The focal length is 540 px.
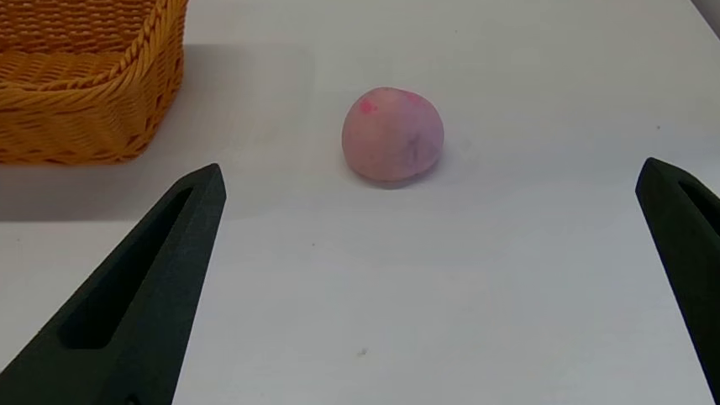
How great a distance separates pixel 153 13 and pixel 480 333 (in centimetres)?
27.6

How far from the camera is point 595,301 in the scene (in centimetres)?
27.0

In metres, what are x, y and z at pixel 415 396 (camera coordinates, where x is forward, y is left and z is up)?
(0.243, -0.025, -0.087)

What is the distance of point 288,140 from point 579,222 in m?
0.19

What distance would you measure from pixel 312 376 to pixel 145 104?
20.8 cm

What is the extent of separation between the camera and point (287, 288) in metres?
0.29

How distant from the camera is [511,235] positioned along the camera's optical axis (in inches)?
11.88

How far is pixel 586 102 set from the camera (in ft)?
1.24

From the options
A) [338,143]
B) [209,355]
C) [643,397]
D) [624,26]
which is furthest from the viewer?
[624,26]

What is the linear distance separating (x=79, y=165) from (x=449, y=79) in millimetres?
264

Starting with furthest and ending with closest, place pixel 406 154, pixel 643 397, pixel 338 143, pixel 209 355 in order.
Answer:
1. pixel 338 143
2. pixel 406 154
3. pixel 209 355
4. pixel 643 397

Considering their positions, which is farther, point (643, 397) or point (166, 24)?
point (166, 24)

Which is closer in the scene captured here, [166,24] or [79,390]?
[79,390]

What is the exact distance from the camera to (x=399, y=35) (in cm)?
45.1

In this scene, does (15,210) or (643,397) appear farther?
(15,210)

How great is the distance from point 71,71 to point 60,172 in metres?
0.12

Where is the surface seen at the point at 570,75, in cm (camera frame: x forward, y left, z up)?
(40.1, -15.8, 9.6)

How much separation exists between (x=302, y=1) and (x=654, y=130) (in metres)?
0.32

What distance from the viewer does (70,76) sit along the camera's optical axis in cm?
43.5

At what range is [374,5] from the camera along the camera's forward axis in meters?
0.48

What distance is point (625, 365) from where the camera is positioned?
245 mm

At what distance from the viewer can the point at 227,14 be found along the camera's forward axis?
1.604 ft

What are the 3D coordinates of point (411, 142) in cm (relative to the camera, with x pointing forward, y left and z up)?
(31.8, -3.0, 3.5)
